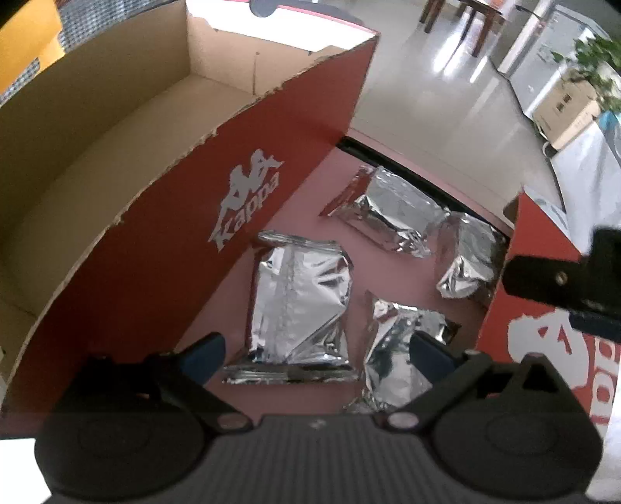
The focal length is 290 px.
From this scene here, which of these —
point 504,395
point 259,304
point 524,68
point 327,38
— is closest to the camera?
point 504,395

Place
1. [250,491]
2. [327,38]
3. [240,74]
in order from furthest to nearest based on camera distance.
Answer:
[240,74] > [327,38] > [250,491]

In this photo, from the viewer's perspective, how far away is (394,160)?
0.27m

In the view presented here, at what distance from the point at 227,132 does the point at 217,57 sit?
0.26 m

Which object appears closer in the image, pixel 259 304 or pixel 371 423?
pixel 371 423

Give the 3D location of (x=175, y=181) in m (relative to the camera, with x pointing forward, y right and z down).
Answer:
(0.090, -0.050, -0.030)

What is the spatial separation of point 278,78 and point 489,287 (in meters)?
0.27

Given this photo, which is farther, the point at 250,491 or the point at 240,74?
the point at 240,74

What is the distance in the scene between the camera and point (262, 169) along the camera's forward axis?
0.15 meters

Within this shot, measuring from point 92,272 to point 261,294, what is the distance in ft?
0.33

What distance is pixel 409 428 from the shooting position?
56mm

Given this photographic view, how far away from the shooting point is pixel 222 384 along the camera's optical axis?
0.17 m

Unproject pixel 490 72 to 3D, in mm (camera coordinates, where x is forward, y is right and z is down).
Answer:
(1249, 1069, -1208)

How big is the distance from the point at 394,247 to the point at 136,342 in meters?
0.18

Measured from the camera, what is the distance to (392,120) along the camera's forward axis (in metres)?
0.73

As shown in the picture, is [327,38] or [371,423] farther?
[327,38]

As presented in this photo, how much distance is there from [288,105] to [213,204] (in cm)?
6.2

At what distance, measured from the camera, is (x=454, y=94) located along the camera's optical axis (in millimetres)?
924

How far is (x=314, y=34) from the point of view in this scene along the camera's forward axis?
0.617 ft

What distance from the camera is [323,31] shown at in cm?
18.3

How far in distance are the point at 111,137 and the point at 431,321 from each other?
348 millimetres

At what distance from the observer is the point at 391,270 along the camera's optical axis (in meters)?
0.22

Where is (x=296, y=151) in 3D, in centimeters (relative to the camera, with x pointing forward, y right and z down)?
(17.8, -1.4, -7.5)
